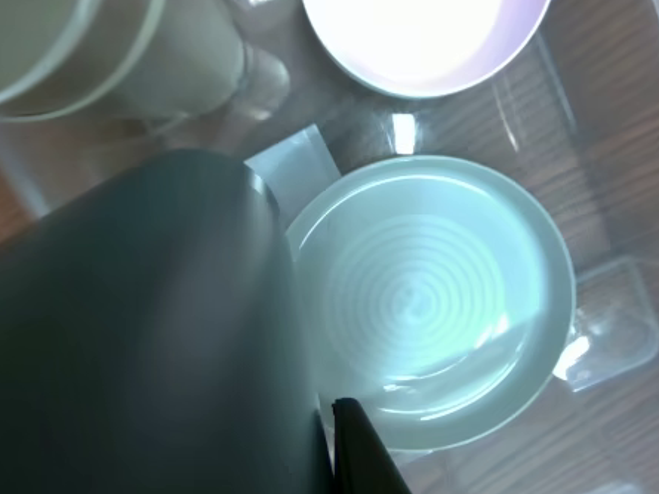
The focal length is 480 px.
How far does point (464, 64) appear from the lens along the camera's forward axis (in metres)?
0.23

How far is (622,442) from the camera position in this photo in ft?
1.14

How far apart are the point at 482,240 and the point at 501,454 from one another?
0.17m

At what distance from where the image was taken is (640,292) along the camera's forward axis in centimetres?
32.3

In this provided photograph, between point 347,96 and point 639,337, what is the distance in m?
0.26

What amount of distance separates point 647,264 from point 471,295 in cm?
12.4

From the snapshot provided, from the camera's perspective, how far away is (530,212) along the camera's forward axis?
0.920 feet

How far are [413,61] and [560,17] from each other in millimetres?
123

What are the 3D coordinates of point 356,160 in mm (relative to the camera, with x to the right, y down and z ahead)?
(17, -55, 308)

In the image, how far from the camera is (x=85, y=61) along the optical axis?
0.12 metres

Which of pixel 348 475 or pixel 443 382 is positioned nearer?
pixel 348 475

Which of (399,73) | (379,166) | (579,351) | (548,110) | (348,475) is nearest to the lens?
(348,475)

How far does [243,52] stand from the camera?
292 millimetres

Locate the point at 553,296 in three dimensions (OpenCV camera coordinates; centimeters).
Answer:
(13.8, 3.1, 29.7)

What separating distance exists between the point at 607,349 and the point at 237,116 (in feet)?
0.97

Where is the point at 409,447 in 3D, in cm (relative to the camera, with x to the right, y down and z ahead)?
(5.1, 12.9, 30.9)

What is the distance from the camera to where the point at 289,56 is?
29.5 cm

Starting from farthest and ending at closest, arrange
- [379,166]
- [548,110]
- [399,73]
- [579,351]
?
[579,351] > [548,110] > [379,166] > [399,73]

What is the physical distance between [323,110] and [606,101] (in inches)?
6.97

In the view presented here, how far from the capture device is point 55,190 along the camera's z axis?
1.037ft

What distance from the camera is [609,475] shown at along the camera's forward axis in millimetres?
352

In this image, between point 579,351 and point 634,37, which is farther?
point 579,351

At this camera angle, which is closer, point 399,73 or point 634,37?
point 399,73
